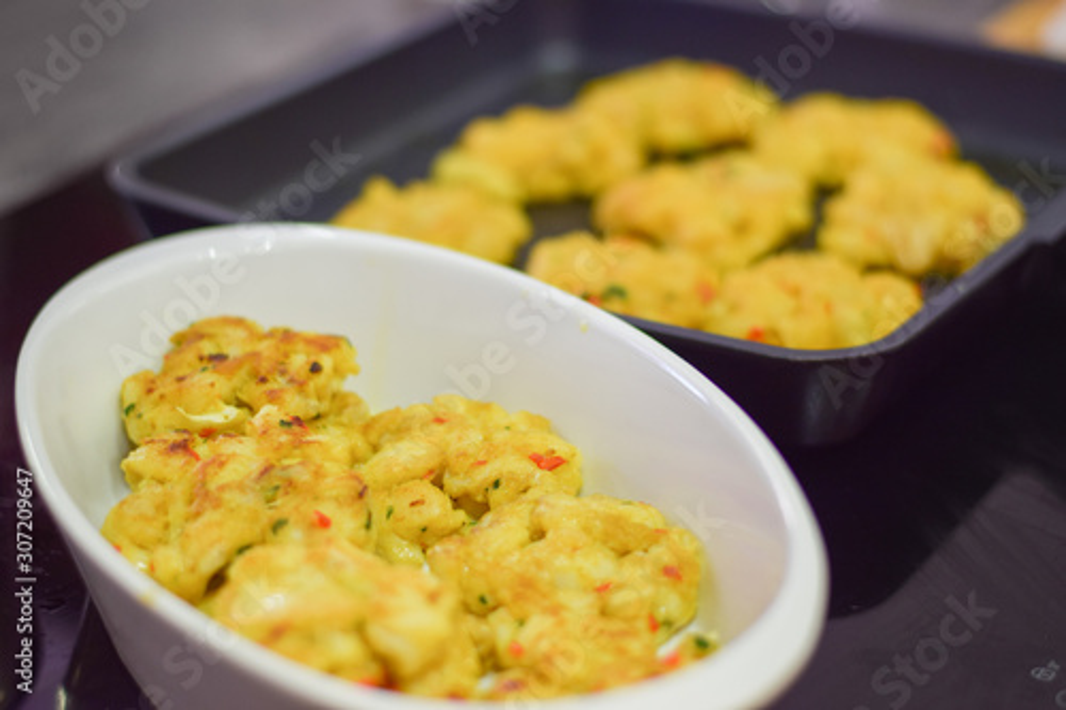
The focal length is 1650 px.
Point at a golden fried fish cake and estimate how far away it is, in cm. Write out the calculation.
Location: (572, 591)
Edges: (442, 578), (698, 589)
Span in pixels = sqrt((698 - 442)^2 + (589 - 578)^2) = 256 px
Physical span: about 7.3 cm
Depth = focal length * physical span / span in pixels = 1650 * 7.3 / 256 = 47.1 cm
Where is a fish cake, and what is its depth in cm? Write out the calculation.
Location: (350, 617)
Edges: (229, 578), (478, 659)
Span in pixels = sqrt((478 - 229)^2 + (659 - 578)^2) = 262 px
Physical span: about 6.8 cm
Depth = focal length * physical span / span in pixels = 1650 * 6.8 / 262 = 42.8 cm
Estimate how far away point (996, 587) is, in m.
0.550
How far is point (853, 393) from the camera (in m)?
0.559
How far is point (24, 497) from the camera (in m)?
0.591
